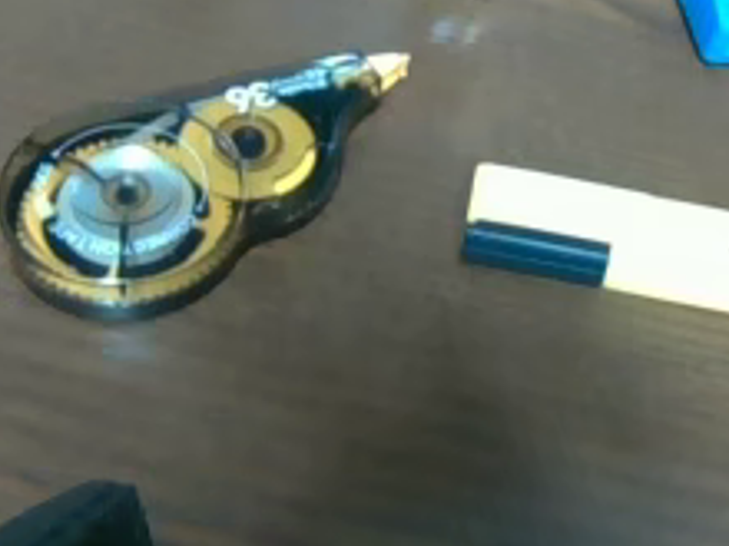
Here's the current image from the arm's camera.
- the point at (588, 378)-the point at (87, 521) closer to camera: the point at (87, 521)
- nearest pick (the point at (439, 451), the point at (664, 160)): the point at (439, 451)
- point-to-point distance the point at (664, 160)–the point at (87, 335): 14.1 cm
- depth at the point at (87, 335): 23.7 cm
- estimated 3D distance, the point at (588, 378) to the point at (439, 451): 3.7 cm
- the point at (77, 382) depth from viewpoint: 23.2 cm
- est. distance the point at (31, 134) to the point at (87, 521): 18.0 cm
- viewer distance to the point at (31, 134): 26.2 cm
